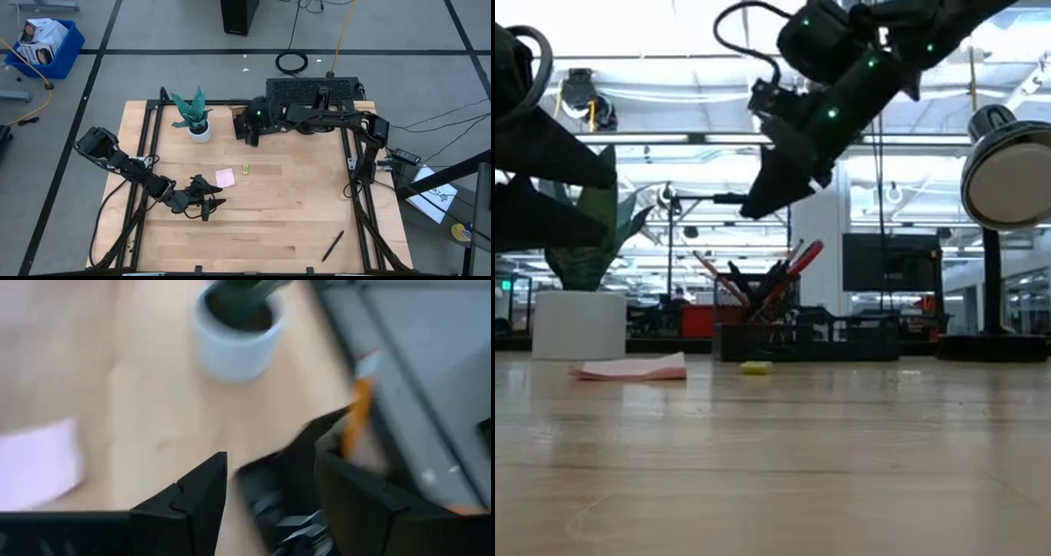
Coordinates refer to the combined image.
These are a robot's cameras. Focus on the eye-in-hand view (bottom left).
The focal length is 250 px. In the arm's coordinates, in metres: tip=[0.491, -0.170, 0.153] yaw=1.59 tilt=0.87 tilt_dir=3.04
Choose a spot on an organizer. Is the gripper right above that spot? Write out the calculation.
Organizer: pixel (287, 502)
Where the gripper would land: (234, 513)
Error right in the image ≈ 0.048 m
Error up in the image ≈ 0.007 m
Image right, in the arm's axes = (cos(yaw), sin(yaw)) = (cos(1.59), sin(1.59)) = (-0.019, 1.000)
Image up, in the arm's axes = (-sin(yaw), cos(yaw)) = (-1.000, -0.019)
Move = error right × image right + error up × image up = 0.048 × (-0.019, 1.000) + 0.007 × (-1.000, -0.019) = (-0.008, 0.048) m
New position = tip + move = (0.491, -0.170) + (-0.008, 0.048) = (0.483, -0.122) m
Distance to move = √((-0.008)² + 0.048²) = 0.049 m
Lined up (within 0.02 m)? 0.049 ≥ 0.02, so no
